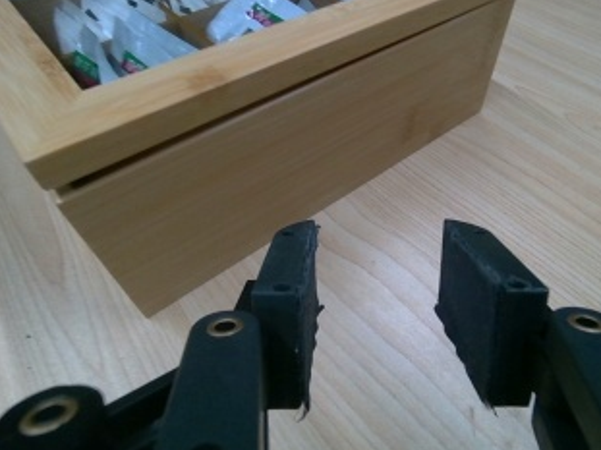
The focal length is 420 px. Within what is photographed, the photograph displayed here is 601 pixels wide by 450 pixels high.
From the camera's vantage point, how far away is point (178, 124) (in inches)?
5.37

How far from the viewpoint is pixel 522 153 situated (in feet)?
0.768

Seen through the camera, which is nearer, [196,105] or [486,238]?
[486,238]

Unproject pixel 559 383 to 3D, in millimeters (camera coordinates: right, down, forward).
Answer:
(41, 25, 62)

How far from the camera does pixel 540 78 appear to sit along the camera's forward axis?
28.0cm

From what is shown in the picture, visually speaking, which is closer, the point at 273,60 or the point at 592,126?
the point at 273,60

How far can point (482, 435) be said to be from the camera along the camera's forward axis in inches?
5.74

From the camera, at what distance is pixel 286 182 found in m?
0.186

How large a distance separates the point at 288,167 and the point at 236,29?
0.073m

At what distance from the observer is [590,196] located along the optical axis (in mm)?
211

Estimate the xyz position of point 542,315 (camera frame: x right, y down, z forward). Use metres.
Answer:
(0.042, 0.016, 0.069)

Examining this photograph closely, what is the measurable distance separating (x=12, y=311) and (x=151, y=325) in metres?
0.062

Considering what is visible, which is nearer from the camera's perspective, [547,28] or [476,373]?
[476,373]

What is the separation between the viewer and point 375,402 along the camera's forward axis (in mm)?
157

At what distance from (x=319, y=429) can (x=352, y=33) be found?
14.7 centimetres

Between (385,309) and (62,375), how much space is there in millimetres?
132

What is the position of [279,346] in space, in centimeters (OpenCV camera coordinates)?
(-0.4, 2.1, 7.5)

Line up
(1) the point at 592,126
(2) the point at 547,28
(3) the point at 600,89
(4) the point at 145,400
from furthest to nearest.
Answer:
(2) the point at 547,28, (3) the point at 600,89, (1) the point at 592,126, (4) the point at 145,400

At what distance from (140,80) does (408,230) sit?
5.27 inches

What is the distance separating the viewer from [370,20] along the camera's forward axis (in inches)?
6.35

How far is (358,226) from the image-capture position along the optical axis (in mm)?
209

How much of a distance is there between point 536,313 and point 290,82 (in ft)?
0.381

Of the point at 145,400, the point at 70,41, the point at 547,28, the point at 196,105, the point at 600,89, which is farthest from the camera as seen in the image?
the point at 547,28
